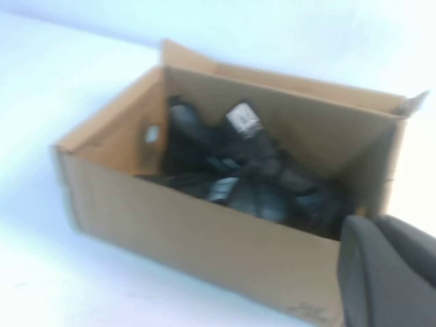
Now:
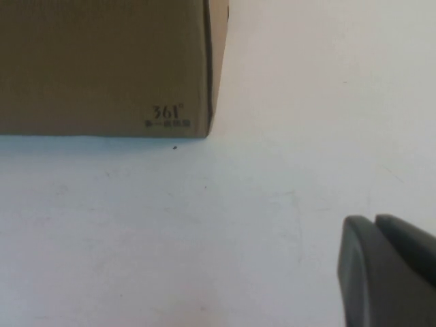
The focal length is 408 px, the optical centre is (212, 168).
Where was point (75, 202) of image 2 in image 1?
out of view
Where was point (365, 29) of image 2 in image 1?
out of view
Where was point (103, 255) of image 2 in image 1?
out of view
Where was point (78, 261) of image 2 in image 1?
out of view
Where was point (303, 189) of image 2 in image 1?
out of view
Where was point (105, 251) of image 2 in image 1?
out of view
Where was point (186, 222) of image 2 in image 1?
out of view
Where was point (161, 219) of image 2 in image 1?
out of view
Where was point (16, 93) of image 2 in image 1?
[201, 253]
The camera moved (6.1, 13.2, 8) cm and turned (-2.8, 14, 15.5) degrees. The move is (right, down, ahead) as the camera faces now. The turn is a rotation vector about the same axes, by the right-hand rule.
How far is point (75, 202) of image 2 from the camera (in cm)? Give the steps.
Match in image 1: out of view, so can't triangulate
Depth by eye ≈ 29.5 cm
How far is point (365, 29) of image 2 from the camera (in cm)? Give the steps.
Match in image 1: out of view, so can't triangulate
Depth by eye ≈ 46.1 cm
